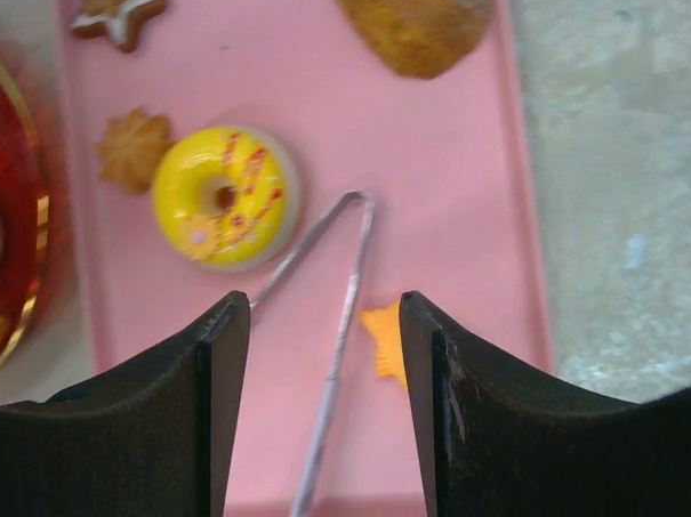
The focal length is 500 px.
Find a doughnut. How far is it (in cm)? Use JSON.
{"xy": [227, 196], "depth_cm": 22.6}
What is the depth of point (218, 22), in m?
0.25
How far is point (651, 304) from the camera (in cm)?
22.0
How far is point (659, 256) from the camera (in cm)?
21.9
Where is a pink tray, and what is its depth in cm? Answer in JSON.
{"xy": [254, 57], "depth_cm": 24.7}
